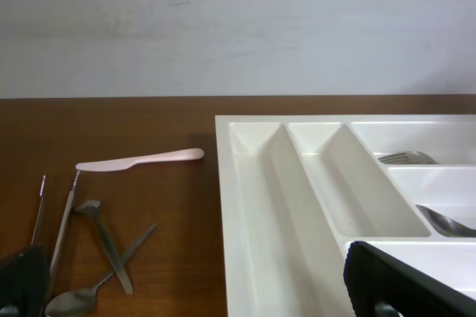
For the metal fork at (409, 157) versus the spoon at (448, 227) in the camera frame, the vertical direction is up.
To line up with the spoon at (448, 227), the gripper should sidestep right.
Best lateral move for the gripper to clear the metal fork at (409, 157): left.
